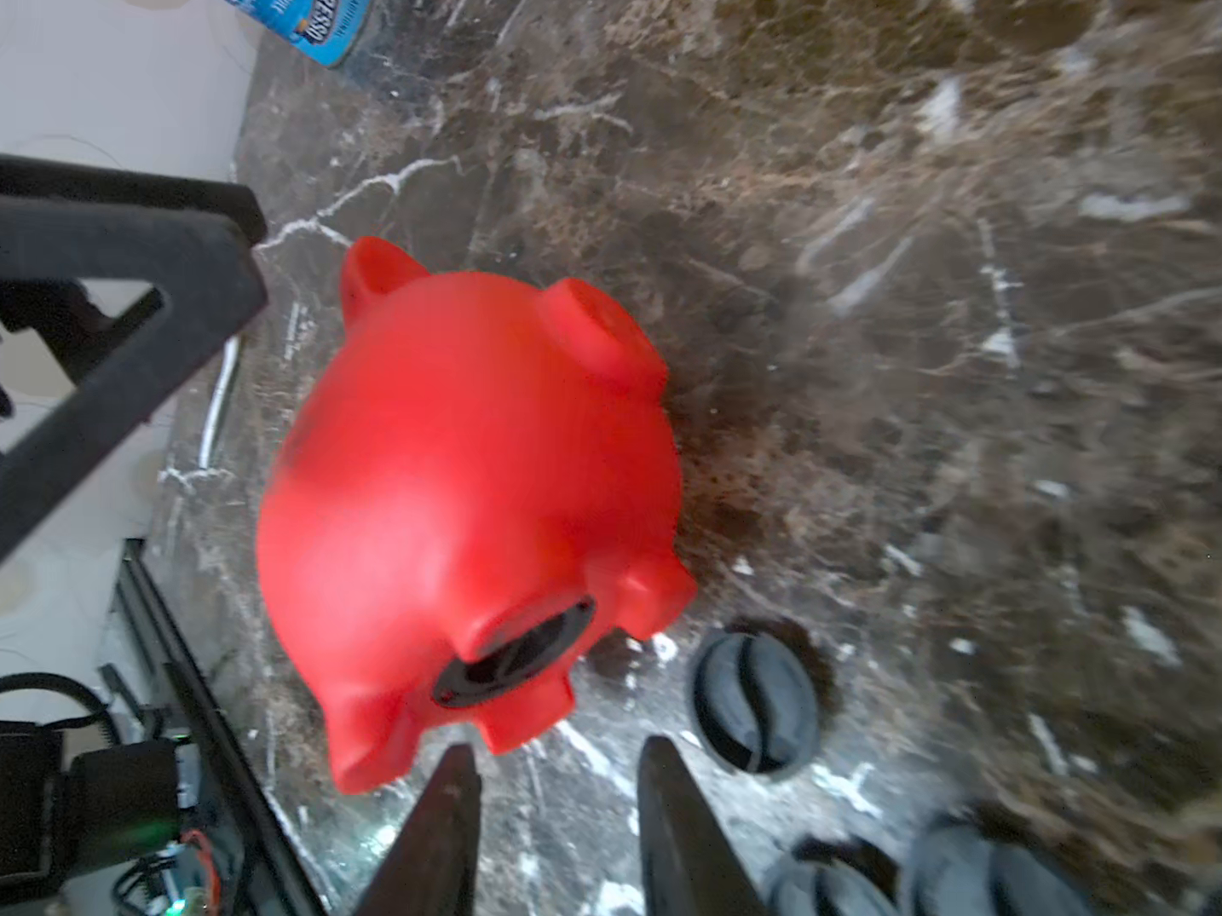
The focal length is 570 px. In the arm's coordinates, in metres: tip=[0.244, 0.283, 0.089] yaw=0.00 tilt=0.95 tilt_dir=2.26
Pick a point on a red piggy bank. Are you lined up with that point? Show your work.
Red piggy bank: pixel (473, 502)
Going straight down, the gripper lands at: (753, 704)
Offset right in the image: about -0.018 m
Offset up in the image: about 0.043 m
Image right, in the arm's axes = (cos(yaw), sin(yaw)) = (cos(0.00), sin(0.00)) = (1.000, 0.000)
Image up, in the arm's axes = (-sin(yaw), cos(yaw)) = (0.000, 1.000)
Move = offset right * image right + offset up * image up = -0.018 * (1.000, 0.000) + 0.043 * (0.000, 1.000) = (-0.018, 0.043) m
Goal = tip + move = (0.244, 0.283) + (-0.018, 0.043) = (0.226, 0.326) m
Length of the move = sqrt((-0.018)^2 + 0.043^2) = 0.047 m
Lined up (within 0.02 m)? 0.047 >= 0.02, so no
